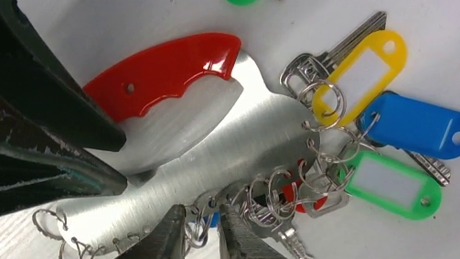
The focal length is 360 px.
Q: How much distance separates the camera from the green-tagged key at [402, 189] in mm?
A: 168
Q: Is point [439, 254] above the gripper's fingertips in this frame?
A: no
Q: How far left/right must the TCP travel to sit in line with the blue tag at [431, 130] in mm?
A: right 101
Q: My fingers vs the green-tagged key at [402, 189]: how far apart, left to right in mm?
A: right 95
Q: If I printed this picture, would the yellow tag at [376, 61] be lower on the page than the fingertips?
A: no
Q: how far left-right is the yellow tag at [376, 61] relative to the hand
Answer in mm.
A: right 78
